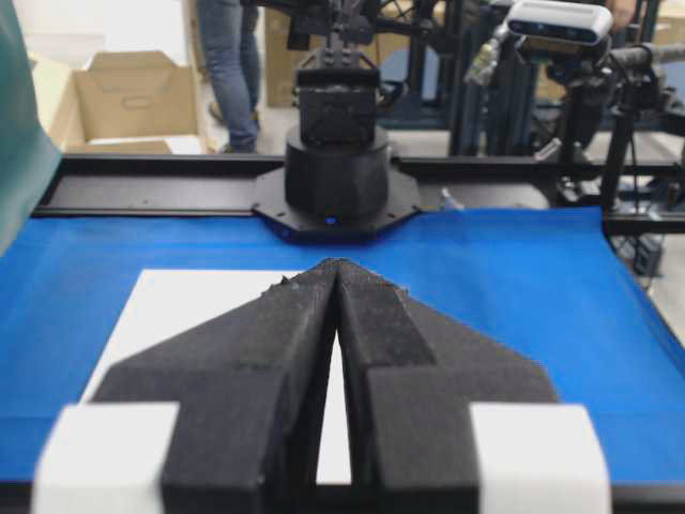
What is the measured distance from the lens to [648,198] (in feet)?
2.810

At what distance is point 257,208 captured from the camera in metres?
0.779

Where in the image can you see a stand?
(582, 105)

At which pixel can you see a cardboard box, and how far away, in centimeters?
[119,102], 259.8 centimeters

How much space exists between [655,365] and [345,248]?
25.05 inches

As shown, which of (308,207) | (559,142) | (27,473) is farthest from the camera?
(559,142)

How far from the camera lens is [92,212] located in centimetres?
80.0

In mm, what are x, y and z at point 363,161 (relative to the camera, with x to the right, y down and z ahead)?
(34, -98, 723)

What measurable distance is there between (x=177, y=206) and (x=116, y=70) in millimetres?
1944

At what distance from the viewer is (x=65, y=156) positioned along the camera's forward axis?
3.008 ft

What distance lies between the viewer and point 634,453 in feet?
0.290

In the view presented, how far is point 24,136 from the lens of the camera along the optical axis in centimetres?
80.8

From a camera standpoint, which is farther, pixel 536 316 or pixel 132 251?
pixel 132 251

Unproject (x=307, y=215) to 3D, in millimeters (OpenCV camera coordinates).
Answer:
(-26, -42, 757)

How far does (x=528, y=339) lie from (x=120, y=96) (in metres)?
2.676

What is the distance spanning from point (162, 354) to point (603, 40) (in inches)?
22.00

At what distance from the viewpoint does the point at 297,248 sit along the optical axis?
2.408ft

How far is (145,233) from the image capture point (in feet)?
2.501

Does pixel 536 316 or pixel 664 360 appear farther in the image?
pixel 536 316
